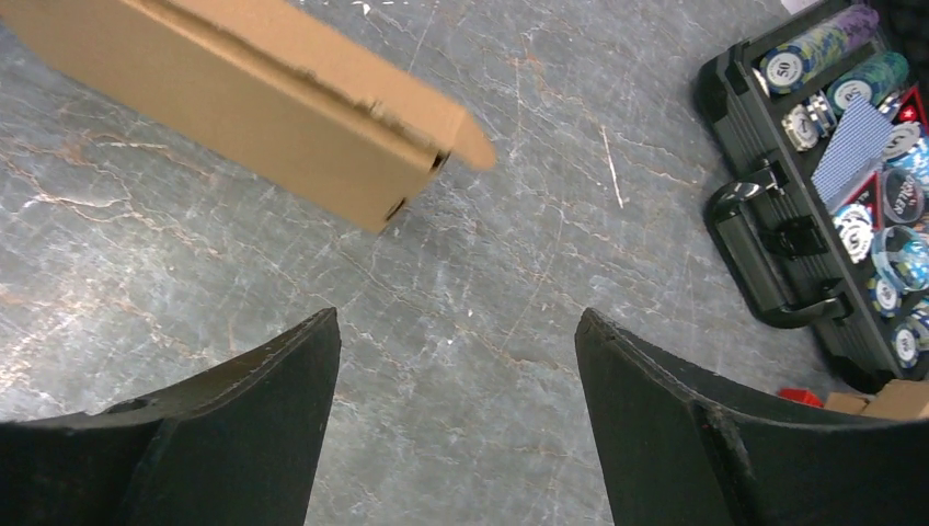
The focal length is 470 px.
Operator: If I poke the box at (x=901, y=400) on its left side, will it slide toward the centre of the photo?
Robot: no
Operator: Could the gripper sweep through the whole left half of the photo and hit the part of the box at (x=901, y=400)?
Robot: no
